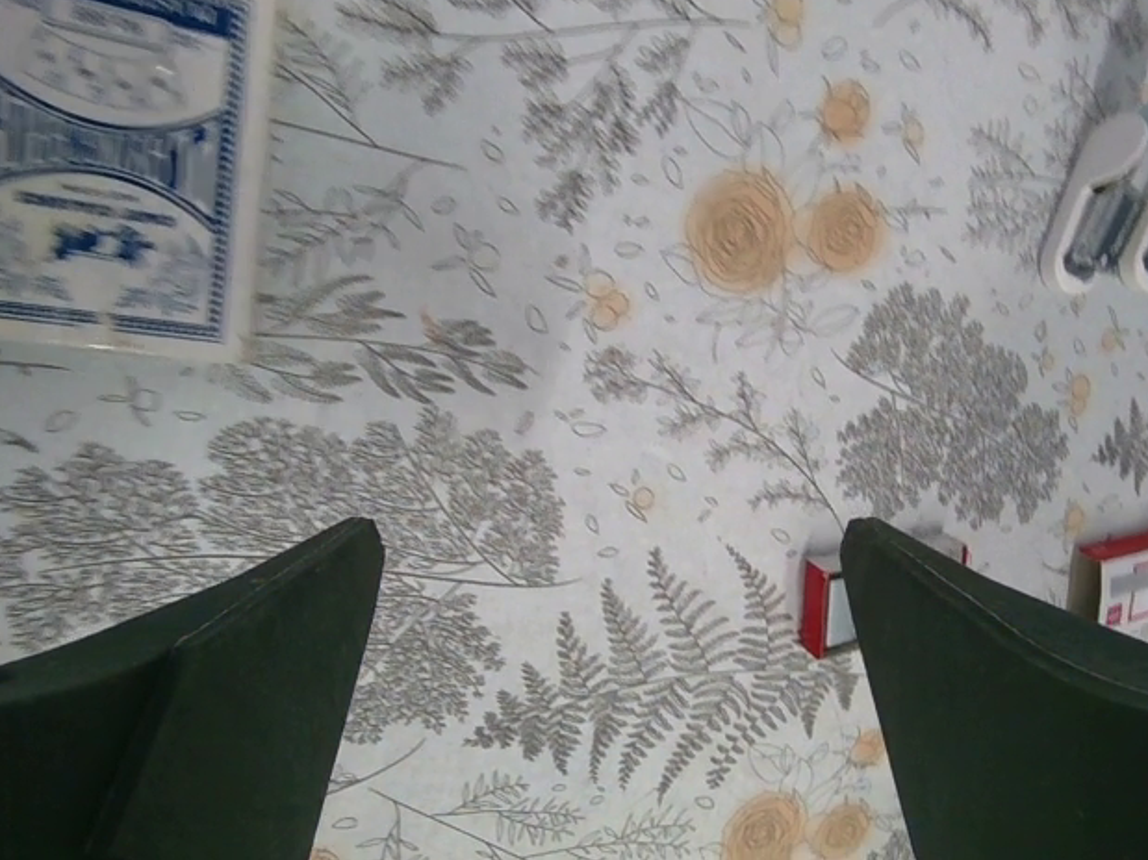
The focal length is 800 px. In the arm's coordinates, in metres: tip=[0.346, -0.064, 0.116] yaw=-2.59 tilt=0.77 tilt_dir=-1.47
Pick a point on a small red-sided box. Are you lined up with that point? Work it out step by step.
Small red-sided box: pixel (1134, 573)
Spot straight below the gripper: (487, 424)
Gap right in the image ≈ 0.284 m
Gap up in the image ≈ -0.087 m
Image right, in the arm's axes = (cos(yaw), sin(yaw)) = (cos(-2.59), sin(-2.59)) = (-0.852, -0.524)
Image up, in the arm's axes = (-sin(yaw), cos(yaw)) = (0.524, -0.852)
Move = gap right × image right + gap up × image up = 0.284 × (-0.852, -0.524) + (-0.087) × (0.524, -0.852) = (-0.288, -0.075) m
Goal = tip + move = (0.346, -0.064) + (-0.288, -0.075) = (0.058, -0.139) m
Length of the move = √((-0.288)² + (-0.075)²) = 0.298 m
Lined up (within 0.02 m)? 0.298 ≥ 0.02, so no
